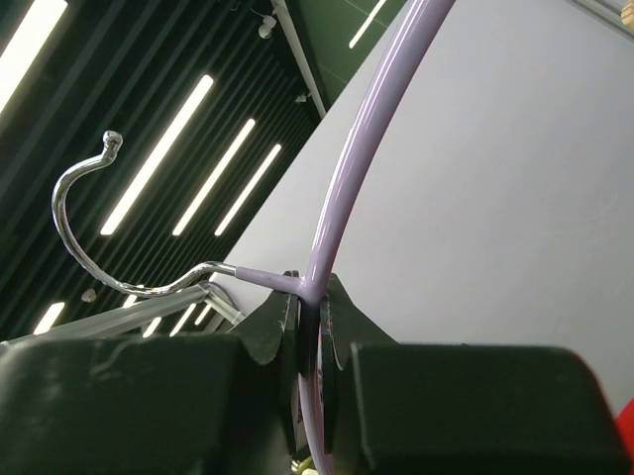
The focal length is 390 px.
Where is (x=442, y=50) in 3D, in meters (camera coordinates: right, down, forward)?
(0.286, -0.431, 0.889)

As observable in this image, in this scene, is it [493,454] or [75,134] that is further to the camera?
[75,134]

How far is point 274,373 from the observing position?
63 mm

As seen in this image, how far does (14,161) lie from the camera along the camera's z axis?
69.11 inches

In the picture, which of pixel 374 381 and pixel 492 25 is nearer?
pixel 374 381

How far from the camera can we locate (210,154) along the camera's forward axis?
10.249 ft

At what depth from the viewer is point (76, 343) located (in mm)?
35

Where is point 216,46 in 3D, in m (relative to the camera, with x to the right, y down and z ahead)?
(-0.653, -1.224, 2.465)

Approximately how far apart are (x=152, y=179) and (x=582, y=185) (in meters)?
2.521

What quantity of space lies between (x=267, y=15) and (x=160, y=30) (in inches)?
30.84

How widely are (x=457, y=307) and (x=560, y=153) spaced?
16.08 inches

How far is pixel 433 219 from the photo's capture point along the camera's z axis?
0.897 metres

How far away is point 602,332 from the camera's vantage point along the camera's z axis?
2.733ft

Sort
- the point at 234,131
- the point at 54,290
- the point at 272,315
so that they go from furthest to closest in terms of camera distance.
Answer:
the point at 234,131, the point at 54,290, the point at 272,315

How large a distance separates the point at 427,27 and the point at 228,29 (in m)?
2.764

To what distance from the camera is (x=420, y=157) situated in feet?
2.962

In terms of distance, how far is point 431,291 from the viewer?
89.6 cm
